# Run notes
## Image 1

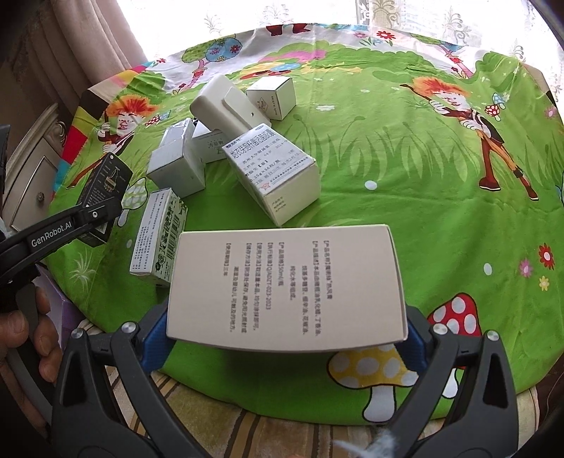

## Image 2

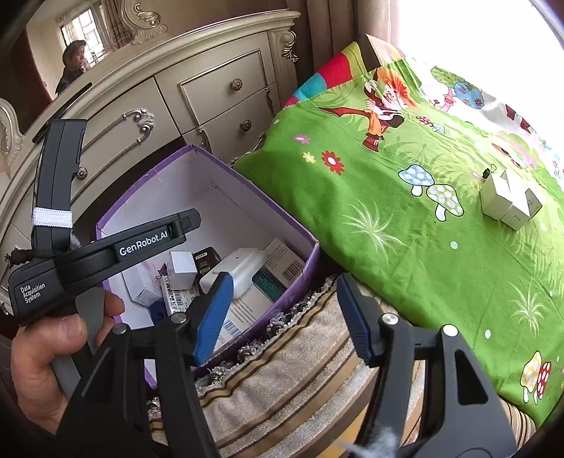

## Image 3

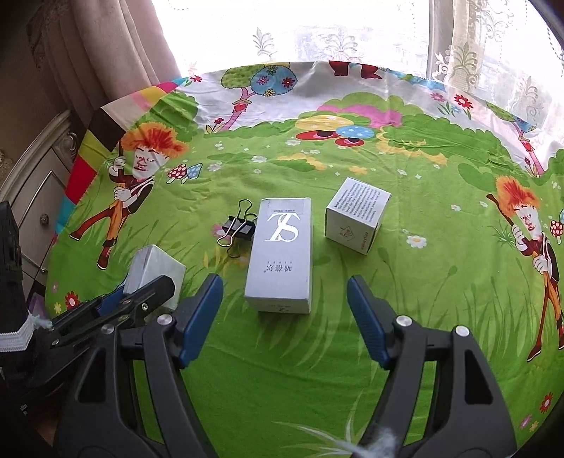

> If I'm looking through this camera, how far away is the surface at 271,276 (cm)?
About 13.6 centimetres.
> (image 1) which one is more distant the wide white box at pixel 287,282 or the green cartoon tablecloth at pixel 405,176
The green cartoon tablecloth.
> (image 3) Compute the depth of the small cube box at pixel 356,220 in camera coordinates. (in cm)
About 14.7 centimetres.
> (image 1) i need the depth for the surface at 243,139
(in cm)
About 15.5 centimetres.
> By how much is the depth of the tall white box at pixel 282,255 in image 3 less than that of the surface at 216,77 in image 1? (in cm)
2.6 centimetres.
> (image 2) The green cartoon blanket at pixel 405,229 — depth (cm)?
About 20.7 centimetres.
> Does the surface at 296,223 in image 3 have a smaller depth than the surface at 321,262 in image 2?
Yes.
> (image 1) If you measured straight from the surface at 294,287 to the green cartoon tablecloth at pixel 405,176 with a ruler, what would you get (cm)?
About 14.1 centimetres.
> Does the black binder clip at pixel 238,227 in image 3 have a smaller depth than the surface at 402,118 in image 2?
Yes.
